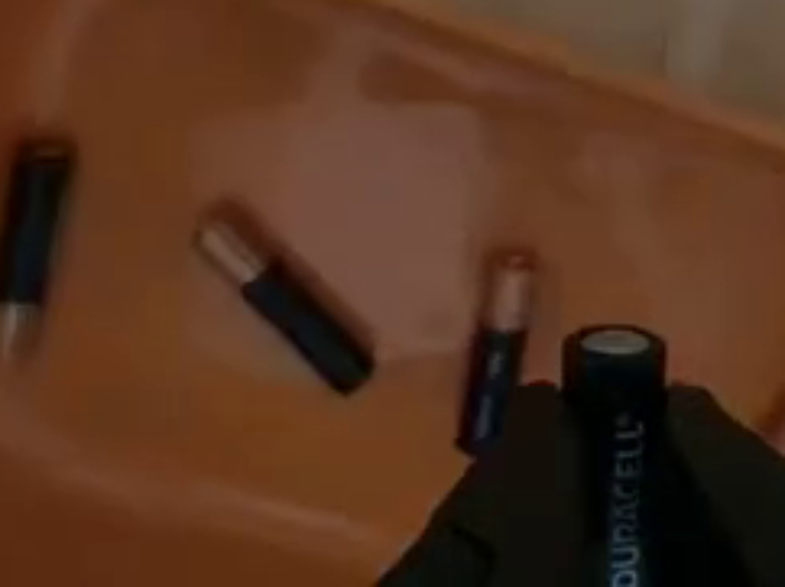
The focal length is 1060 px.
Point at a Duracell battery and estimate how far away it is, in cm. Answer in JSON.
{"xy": [296, 312], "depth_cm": 20.5}
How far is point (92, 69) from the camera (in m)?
0.19
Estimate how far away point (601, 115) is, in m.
0.20
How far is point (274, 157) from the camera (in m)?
0.20
